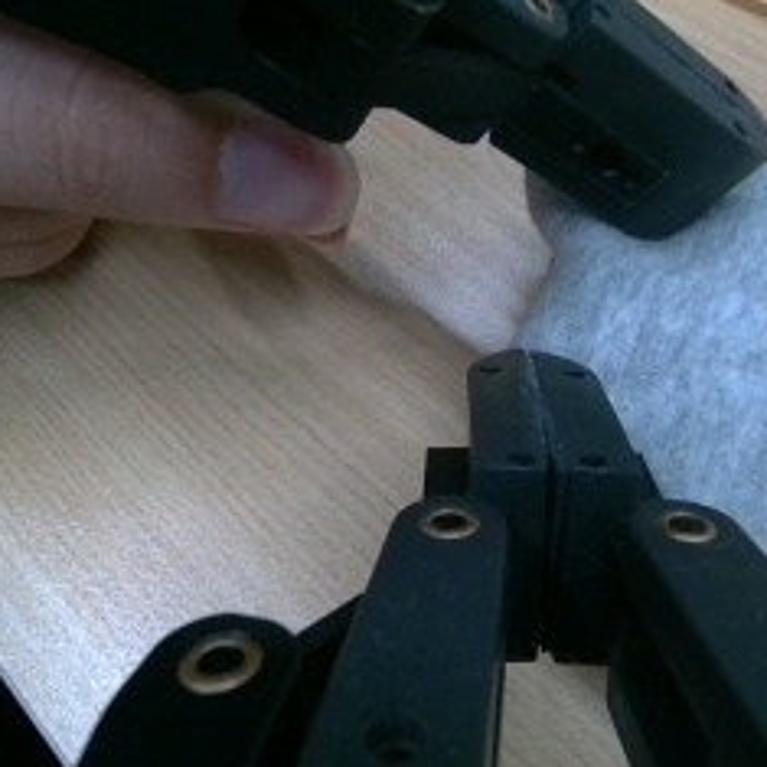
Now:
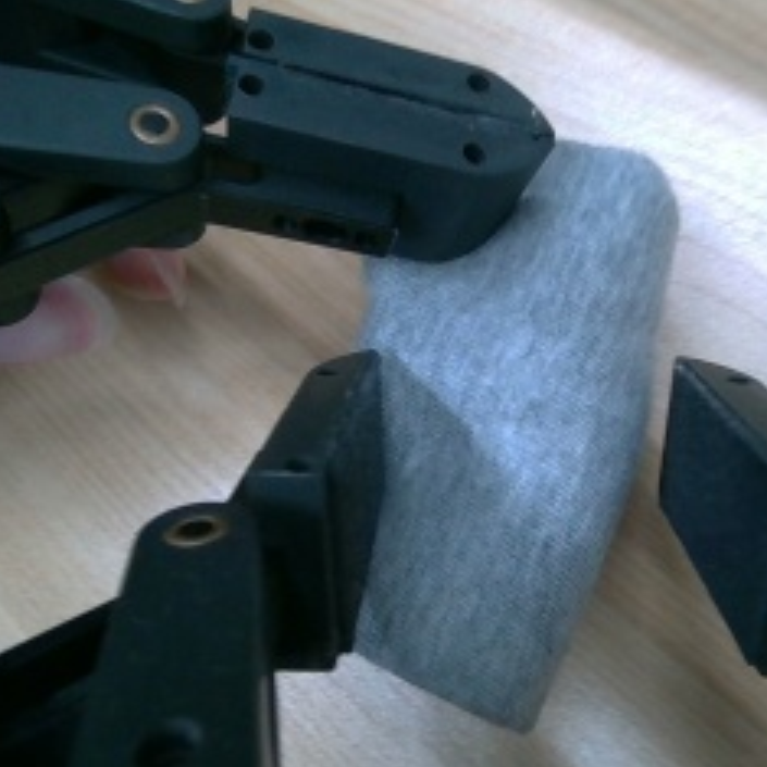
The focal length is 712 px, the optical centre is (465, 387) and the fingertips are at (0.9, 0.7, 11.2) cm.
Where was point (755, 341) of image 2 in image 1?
out of view
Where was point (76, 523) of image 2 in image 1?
[133, 455]
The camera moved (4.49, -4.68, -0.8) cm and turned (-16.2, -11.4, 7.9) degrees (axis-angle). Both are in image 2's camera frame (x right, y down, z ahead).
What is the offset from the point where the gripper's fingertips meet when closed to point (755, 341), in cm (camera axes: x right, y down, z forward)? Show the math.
Same point in image 1: out of view, so can't triangulate
Depth ≈ 11.9 cm
Right of the camera = (x − centre x) × depth ÷ focal length = (755 − 465) × 11.9 ÷ 712 = 4.8 cm
Down from the camera = (y − centre y) × depth ÷ focal length = (341 − 387) × 11.9 ÷ 712 = -0.8 cm
Offset = (right, down, depth) − fingertips = (4.8, -0.8, 11.9) − (0.9, 0.7, 11.2) = (3.9, -1.5, 0.7) cm
Is that point where the fingertips would close? maybe
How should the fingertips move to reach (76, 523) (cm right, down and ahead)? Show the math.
Same point in image 1: (133, 455)
Lens distortion: small
Corrected for the turn = (133, 455) rotated by (16.2, 11.4, -7.9) degrees = (290, 287)
Shift in y = 287 − 523 = -236 px
Pixels from centre = 287 − 387 = -100 px
Depth = (focal length × move down − pixels from centre × move ahead) ÷ shift = (712 × (-4.68) − (-100) × (-0.8)) ÷ (-236) = (-3332.16 − 80) ÷ (-236) = -3412.16 ÷ (-236) = 14.5 cm
Right of the camera = (x − centre x) × depth ÷ focal length = (76 − 465) × 14.5 ÷ 712 = -7.9 cm
Down from the camera = (y − centre y) × depth ÷ focal length = (523 − 387) × 14.5 ÷ 712 = 2.8 cm
Offset = (right, down, depth) − fingertips = (-7.9, 2.8, 14.5) − (0.9, 0.7, 11.2) = (-8.8, 2.1, 3.3) cm
Is that point where the fingertips would close? no
